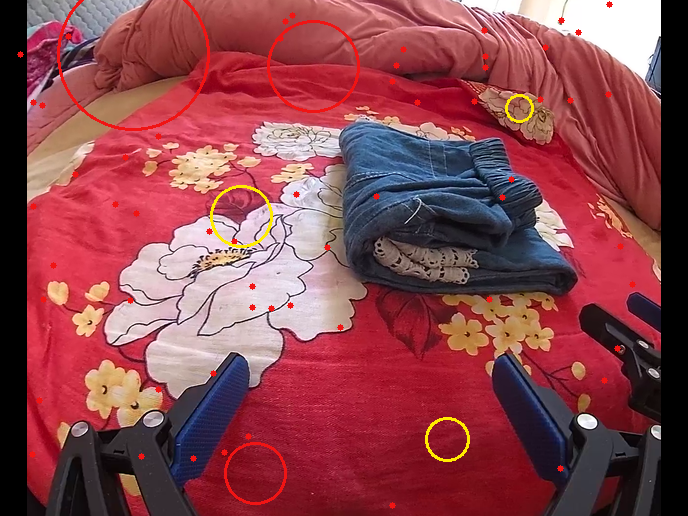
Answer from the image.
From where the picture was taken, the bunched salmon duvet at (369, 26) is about 48.1 cm away.
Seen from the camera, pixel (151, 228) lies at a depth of 18.2 cm.
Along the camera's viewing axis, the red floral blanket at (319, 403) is 11.3 cm out.
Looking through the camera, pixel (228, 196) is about 22.3 cm away.
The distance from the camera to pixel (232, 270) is 16.1 cm.
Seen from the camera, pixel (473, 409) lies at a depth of 11.8 cm.
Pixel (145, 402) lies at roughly 9.8 cm from the camera.
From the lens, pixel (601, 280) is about 21.5 cm away.
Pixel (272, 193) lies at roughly 23.0 cm from the camera.
